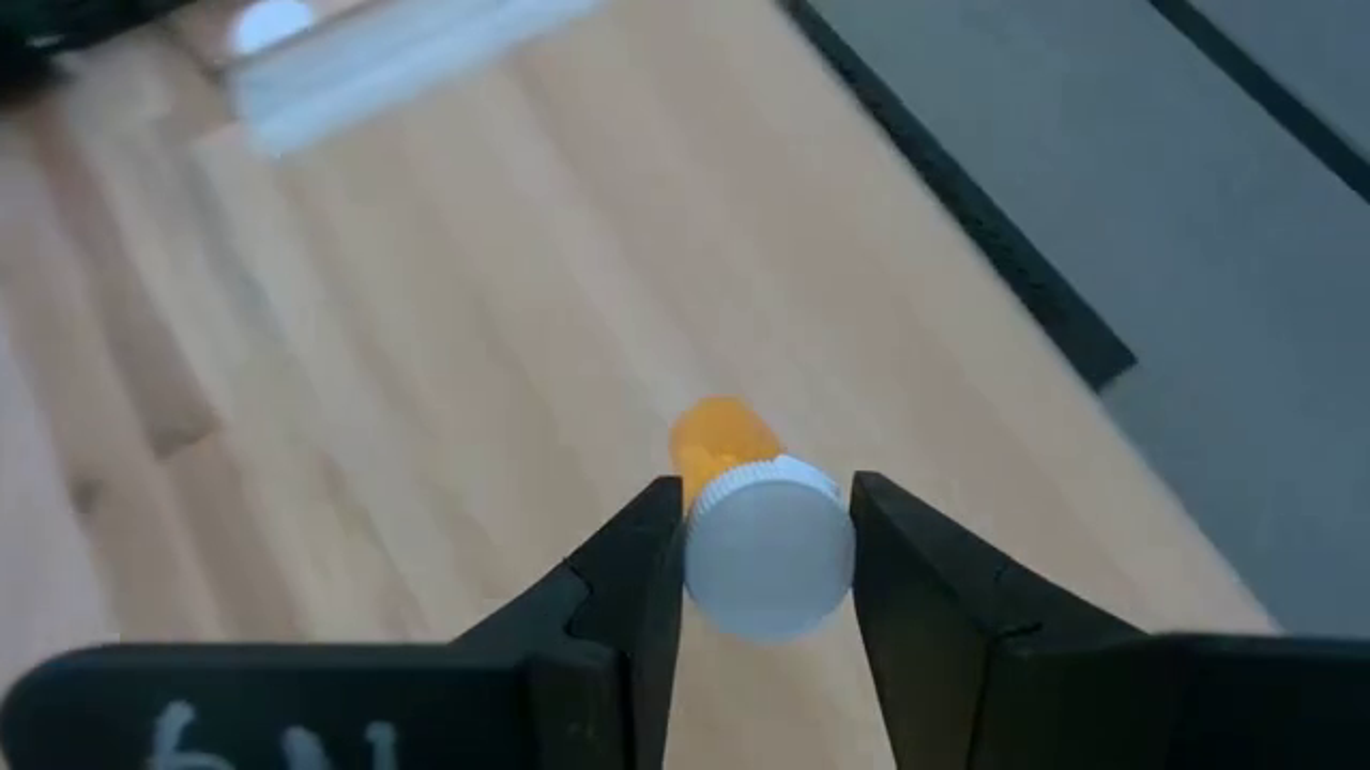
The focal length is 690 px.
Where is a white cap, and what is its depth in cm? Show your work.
Pixel: (773, 537)
Endpoints: (769, 460), (769, 640)
Size in the image = 640 - 460 = 180 px
Actual size ≈ 2.6 cm
Distance = focal length × actual size / size in the image = 690 × 2.6 / 180 = 10.0 cm
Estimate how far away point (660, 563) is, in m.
0.080
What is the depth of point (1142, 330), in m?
1.210
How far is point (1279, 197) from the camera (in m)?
1.300
